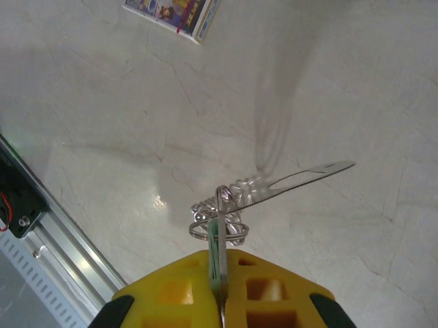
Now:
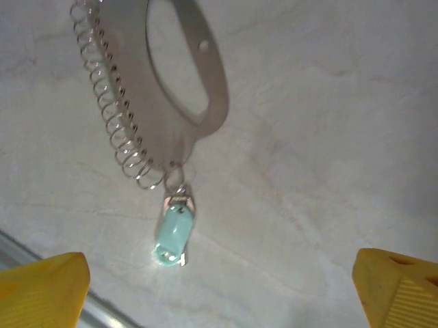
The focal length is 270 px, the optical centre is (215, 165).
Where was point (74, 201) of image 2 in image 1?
[163, 263]
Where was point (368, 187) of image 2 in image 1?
out of view
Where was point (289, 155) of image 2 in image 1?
hidden
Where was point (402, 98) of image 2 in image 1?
[407, 304]
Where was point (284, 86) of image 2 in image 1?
[334, 262]
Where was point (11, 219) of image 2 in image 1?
[114, 253]
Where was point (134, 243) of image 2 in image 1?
hidden
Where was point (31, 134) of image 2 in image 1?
[144, 208]
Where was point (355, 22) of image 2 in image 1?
[399, 246]
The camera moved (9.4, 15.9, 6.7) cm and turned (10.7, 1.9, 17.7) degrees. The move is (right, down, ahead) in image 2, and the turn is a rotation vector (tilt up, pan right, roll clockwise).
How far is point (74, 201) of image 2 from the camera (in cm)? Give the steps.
Match in image 1: (163, 263)
Lens distortion: small
Without the rotation = (163, 263) rotated by (-10.7, -1.9, -17.7) degrees = (192, 339)
Shift in y = 339 - 201 = 138 px
Pixels from centre = 339 - 165 = 174 px
Depth = (focal length * move down - pixels from centre * move ahead) / shift = (270 * 15.9 - 174 * 6.7) / 138 = (4293 - 1165.8) / 138 = 3127.2 / 138 = 22.7 cm
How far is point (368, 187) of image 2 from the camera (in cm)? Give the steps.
Match in image 1: out of view, so can't triangulate
Depth by eye: about 17.4 cm
